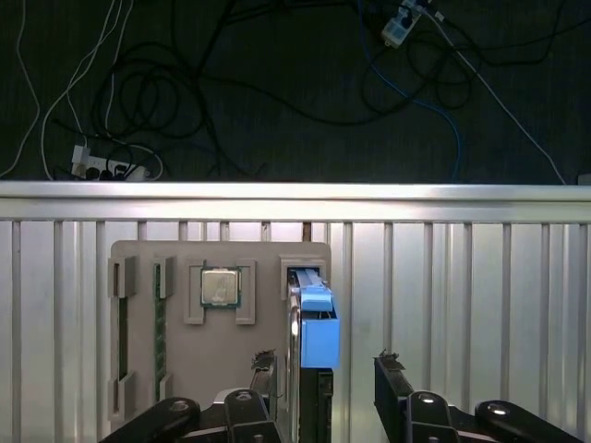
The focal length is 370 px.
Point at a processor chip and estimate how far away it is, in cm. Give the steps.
Location: (218, 281)
Edges: (201, 287), (237, 287)
Size in pixels = 237 - 201 = 36 px
Physical size ≈ 3.3 cm
Distance = focal length * physical size / size in pixels = 370 * 3.3 / 36 = 33.9 cm
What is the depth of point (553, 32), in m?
1.18
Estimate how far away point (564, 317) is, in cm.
36.1
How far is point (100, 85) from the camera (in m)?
1.16
